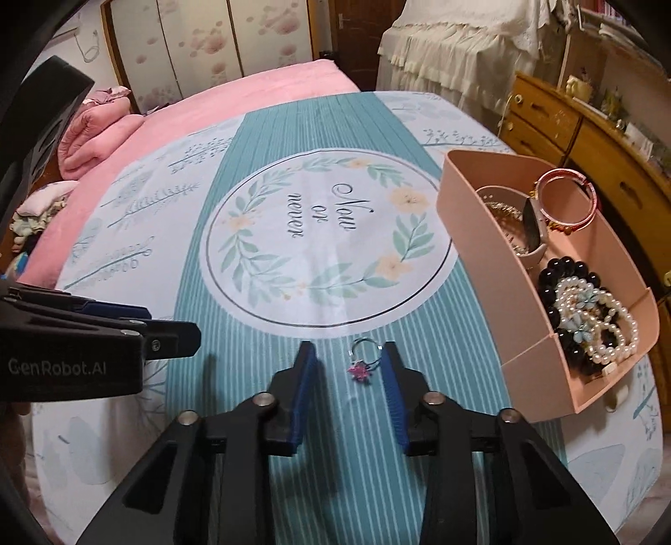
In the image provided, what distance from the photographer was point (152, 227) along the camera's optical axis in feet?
0.681

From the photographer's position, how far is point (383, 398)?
120mm

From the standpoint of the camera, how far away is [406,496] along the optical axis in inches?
3.60

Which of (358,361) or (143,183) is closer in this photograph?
(358,361)

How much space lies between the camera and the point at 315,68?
3.598 feet

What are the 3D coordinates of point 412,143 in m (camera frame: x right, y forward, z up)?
(0.074, 0.249, 0.162)

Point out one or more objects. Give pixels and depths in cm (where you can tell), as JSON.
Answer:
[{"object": "table", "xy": [190, 381], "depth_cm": 12.7}, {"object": "pink stone", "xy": [360, 372], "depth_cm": 12.7}, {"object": "red bangle", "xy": [566, 201]}, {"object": "pink plastic organiser tray", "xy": [470, 235], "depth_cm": 14.4}, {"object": "cloth-covered bench", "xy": [294, 235], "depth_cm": 18.1}, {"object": "white pearl bracelet", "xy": [604, 323]}]

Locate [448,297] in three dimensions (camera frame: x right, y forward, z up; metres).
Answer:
(0.062, 0.148, -0.005)

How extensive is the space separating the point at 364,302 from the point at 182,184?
0.862ft

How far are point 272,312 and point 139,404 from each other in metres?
0.118

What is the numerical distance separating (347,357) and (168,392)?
116mm

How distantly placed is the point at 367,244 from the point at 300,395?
0.115 metres

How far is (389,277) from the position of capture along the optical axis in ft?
0.518

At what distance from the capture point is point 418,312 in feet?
0.474

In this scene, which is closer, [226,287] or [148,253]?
[226,287]

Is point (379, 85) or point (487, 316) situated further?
point (379, 85)

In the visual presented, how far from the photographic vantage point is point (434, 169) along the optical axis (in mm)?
220

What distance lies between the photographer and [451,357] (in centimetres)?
12.8
